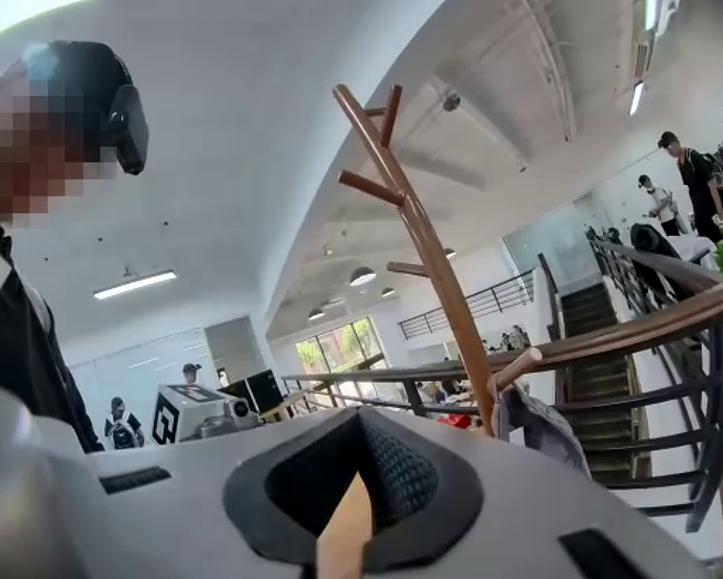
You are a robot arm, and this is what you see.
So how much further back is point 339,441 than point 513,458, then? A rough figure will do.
roughly 1 inch
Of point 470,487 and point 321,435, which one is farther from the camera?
point 321,435
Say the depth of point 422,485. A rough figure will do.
roughly 2 inches
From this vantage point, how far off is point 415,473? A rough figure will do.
roughly 2 inches
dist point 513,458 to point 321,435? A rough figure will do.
roughly 3 inches
